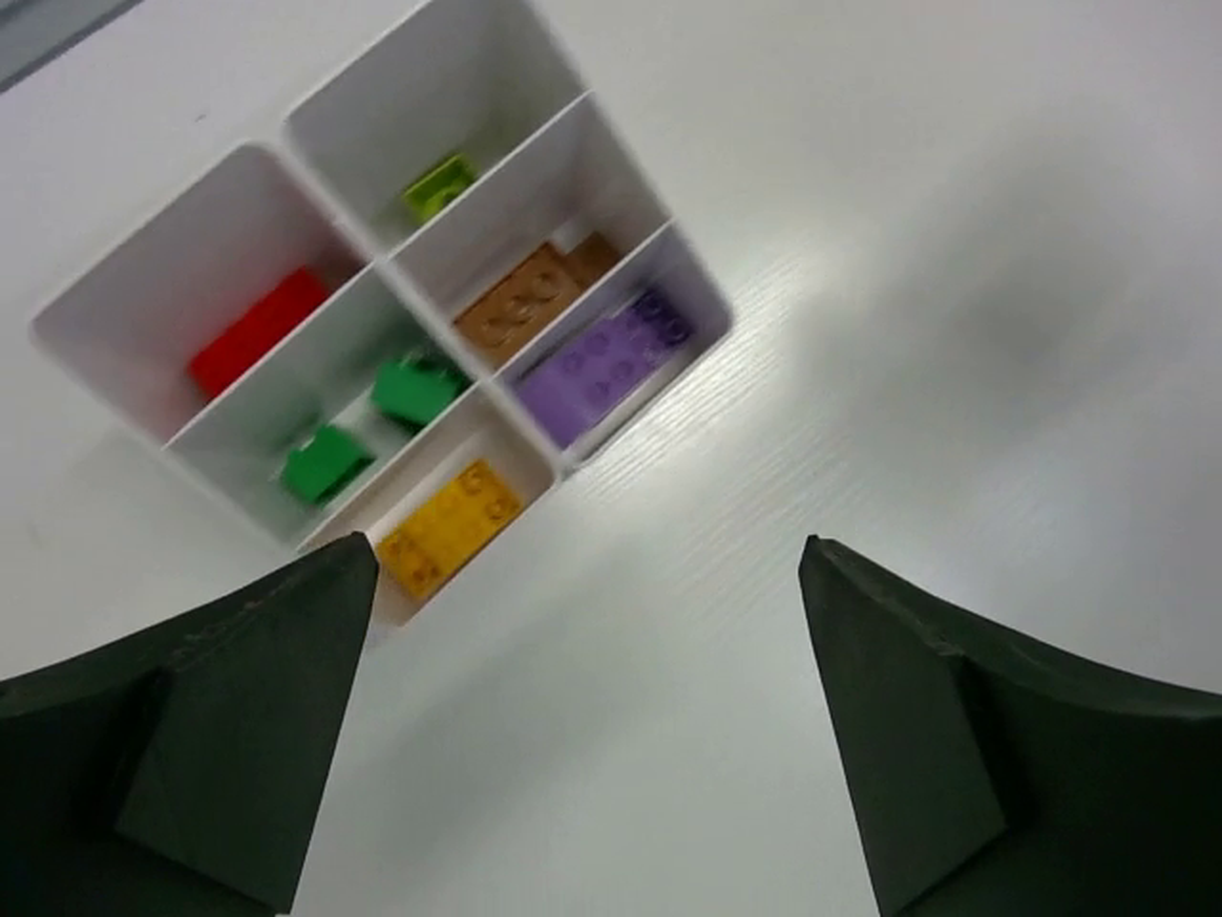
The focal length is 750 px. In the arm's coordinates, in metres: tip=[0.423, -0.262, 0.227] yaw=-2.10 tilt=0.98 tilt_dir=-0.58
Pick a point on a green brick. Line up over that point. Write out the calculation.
Green brick: at (325, 467)
Spot straight below the gripper: (566, 546)
Error right in the image ≈ -0.105 m
Error up in the image ≈ 0.035 m
Image right, in the arm's axes = (cos(yaw), sin(yaw)) = (cos(-2.10), sin(-2.10)) = (-0.505, -0.863)
Image up, in the arm's axes = (-sin(yaw), cos(yaw)) = (0.863, -0.505)
Move = error right × image right + error up × image up = -0.105 × (-0.505, -0.863) + 0.035 × (0.863, -0.505) = (0.083, 0.073) m
New position = tip + move = (0.423, -0.262) + (0.083, 0.073) = (0.506, -0.189) m
Distance to move = √(0.083² + 0.073²) = 0.111 m
Already lined up (within 0.02 m)? 0.111 ≥ 0.02, so no
